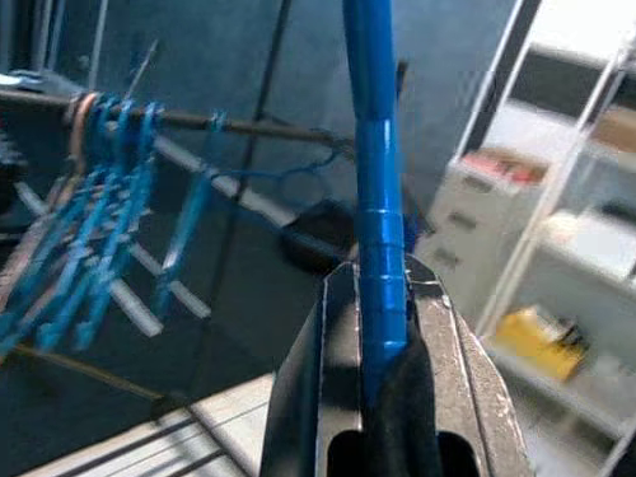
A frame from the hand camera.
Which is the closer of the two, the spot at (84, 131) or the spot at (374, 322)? The spot at (374, 322).
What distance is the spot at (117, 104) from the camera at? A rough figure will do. 44 cm.
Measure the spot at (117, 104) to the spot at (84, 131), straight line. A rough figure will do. 3 cm.
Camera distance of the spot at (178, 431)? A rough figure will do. 111 cm.
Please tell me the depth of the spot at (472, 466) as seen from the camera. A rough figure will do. 7 cm.
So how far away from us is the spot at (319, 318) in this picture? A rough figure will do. 8 cm.
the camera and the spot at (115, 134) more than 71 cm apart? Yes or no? No.
